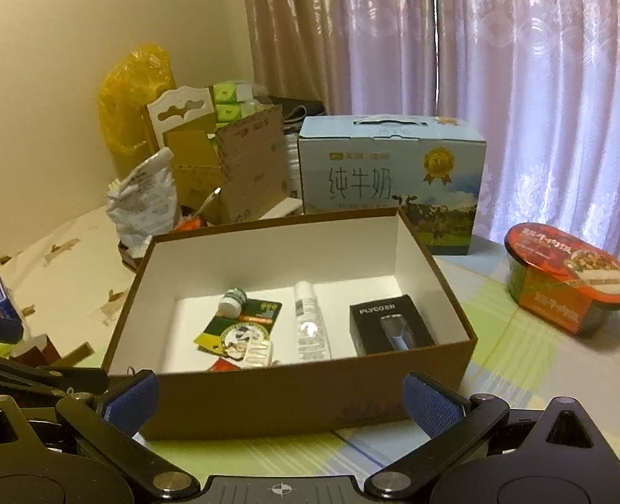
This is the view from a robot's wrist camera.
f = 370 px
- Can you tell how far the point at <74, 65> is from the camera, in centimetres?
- about 118.6cm
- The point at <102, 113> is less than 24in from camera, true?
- no
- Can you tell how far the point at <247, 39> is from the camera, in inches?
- about 70.5in
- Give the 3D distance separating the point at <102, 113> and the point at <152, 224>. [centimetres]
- about 65.0cm
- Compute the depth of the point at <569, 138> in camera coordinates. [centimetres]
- about 104.6cm
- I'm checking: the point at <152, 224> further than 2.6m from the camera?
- no
